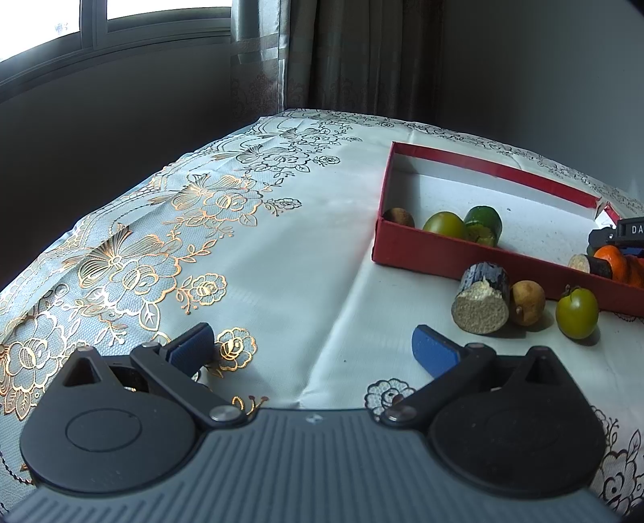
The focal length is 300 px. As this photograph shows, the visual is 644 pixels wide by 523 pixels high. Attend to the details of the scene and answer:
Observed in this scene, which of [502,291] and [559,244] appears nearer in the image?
[502,291]

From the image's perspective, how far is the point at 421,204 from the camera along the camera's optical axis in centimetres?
26.8

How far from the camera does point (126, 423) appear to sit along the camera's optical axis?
49 mm

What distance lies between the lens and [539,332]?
0.489 ft

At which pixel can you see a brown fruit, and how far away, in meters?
[527,302], 0.143 meters

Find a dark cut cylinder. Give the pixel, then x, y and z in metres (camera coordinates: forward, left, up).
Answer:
(481, 297), at (0.141, -0.089, -0.023)

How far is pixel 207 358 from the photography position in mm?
126

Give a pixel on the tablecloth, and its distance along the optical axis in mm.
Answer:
(281, 250), 214 mm

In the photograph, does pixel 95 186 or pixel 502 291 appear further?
pixel 95 186

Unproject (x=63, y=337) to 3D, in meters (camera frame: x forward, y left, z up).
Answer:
(0.136, 0.159, -0.052)

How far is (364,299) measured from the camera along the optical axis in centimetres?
17.7

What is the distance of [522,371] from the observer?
0.068 metres

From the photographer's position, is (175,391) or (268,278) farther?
(268,278)

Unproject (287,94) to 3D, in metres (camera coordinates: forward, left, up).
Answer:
(0.638, 0.062, 0.381)

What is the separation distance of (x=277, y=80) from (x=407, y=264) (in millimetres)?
615

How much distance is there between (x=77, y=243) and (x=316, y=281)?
0.736 feet

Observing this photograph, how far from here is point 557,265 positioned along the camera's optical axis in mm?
150

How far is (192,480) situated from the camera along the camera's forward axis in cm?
3.9

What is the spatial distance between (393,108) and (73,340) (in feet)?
3.369

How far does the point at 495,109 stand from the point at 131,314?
4.382ft

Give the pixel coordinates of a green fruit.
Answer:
(576, 311)
